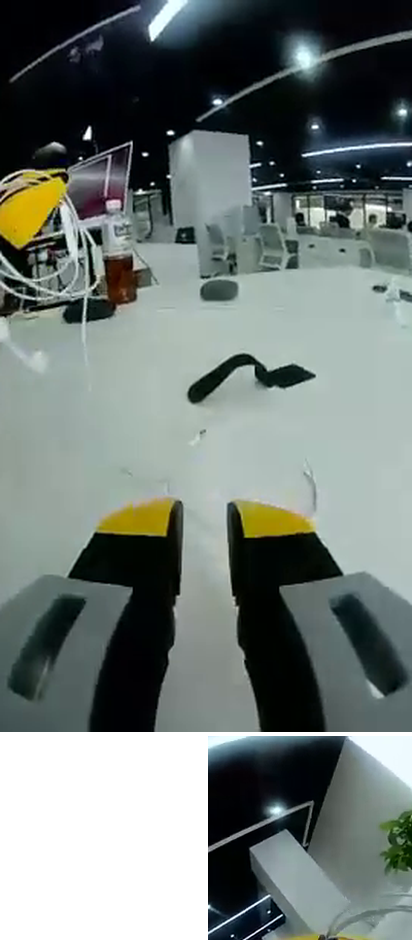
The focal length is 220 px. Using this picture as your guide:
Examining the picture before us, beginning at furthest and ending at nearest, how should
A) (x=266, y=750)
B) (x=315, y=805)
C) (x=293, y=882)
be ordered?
(x=315, y=805), (x=293, y=882), (x=266, y=750)

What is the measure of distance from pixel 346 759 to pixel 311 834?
6.056 feet

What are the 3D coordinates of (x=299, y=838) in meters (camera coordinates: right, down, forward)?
(-0.203, 0.011, 4.106)

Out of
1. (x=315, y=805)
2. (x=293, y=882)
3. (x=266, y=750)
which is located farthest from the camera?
(x=315, y=805)

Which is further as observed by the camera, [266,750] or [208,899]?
[208,899]

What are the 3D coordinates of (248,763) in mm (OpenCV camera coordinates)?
(-704, -840, 2308)

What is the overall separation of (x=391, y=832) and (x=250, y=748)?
6.252 ft

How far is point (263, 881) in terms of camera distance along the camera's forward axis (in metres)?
3.368

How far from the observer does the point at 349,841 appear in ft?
11.188

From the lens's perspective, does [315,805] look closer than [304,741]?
No

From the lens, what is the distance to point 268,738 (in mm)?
2211

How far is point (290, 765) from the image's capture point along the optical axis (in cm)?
270.2

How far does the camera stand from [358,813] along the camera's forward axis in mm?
2993

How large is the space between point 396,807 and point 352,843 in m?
1.082

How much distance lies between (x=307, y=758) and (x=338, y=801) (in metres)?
0.824

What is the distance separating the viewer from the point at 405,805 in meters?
2.320

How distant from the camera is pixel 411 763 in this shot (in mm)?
2028

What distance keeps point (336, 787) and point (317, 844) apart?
141.5 cm

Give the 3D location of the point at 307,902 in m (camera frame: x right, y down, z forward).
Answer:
(-0.040, 0.868, 2.860)

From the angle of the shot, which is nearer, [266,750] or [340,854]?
[266,750]

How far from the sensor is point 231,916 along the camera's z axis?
180.09 inches

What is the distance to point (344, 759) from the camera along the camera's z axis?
273.7 cm

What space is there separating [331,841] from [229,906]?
256.8cm
